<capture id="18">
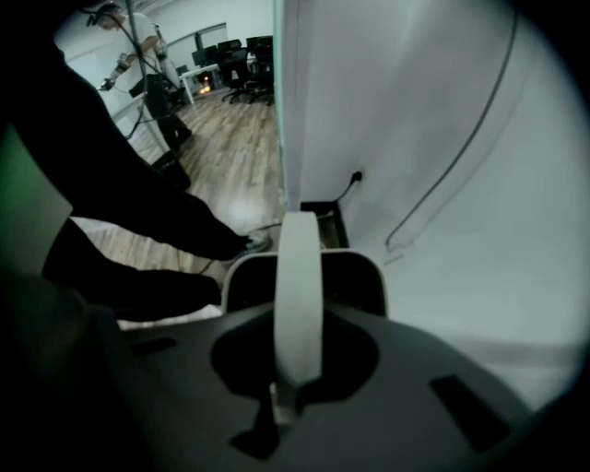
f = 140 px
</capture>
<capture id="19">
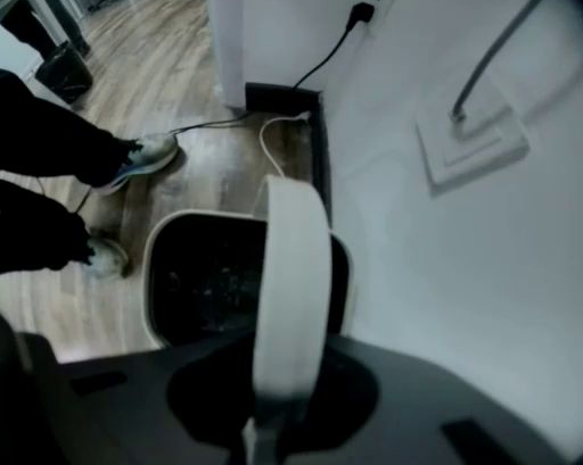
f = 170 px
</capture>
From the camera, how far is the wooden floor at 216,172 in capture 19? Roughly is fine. The camera is separated from the wooden floor at 216,172 in capture 19 by 16 in.
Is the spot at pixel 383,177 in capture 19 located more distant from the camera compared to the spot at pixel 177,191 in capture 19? nope
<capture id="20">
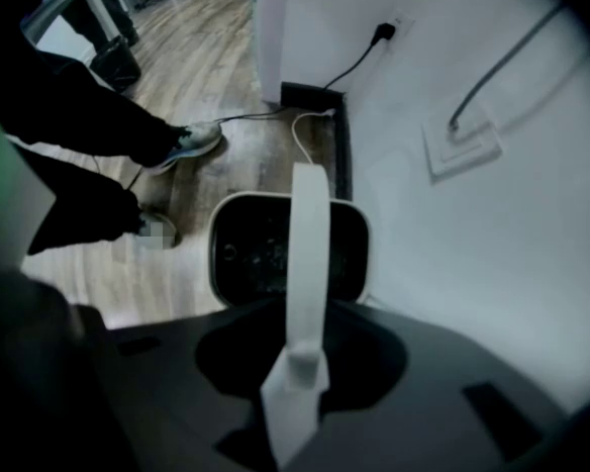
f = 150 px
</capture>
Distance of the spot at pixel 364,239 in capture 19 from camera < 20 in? yep
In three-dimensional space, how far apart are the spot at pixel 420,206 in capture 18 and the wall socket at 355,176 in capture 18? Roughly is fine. The distance of the spot at pixel 420,206 in capture 18 from the wall socket at 355,176 in capture 18 is about 11 in.
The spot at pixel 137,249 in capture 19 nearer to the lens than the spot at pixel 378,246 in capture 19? nope
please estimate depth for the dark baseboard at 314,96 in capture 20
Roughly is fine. Looking through the camera, the dark baseboard at 314,96 in capture 20 is about 15 in away.
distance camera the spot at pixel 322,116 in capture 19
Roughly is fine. The distance from the camera to the spot at pixel 322,116 in capture 19 is 16 in.
